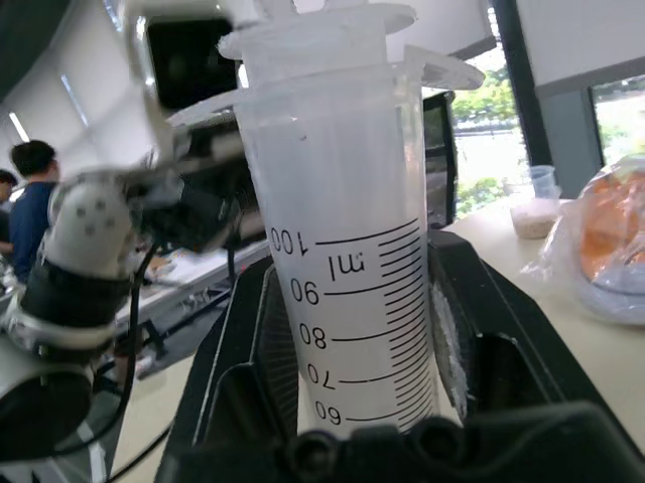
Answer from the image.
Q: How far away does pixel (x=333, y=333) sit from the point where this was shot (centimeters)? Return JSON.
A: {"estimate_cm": 7.8}
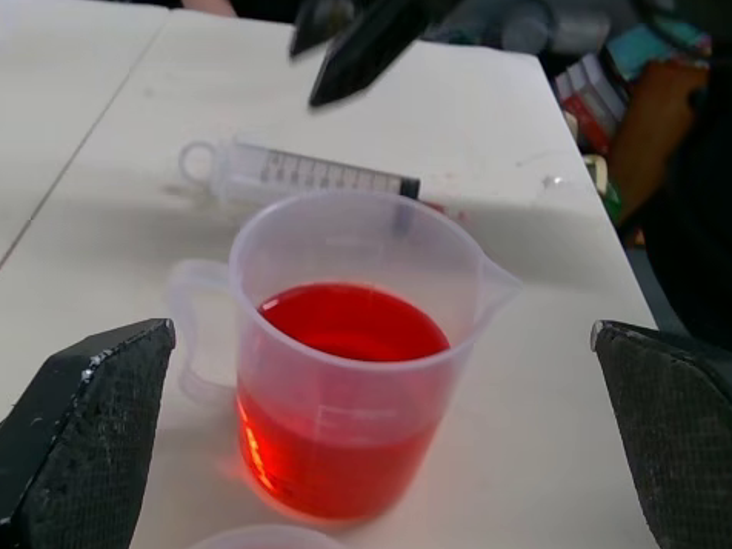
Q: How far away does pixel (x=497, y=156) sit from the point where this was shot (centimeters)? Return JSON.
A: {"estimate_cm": 50.1}
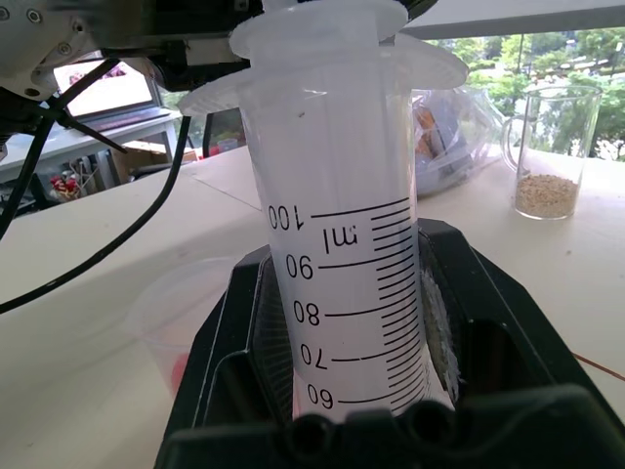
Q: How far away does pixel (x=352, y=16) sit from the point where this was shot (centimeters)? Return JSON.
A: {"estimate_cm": 6.8}
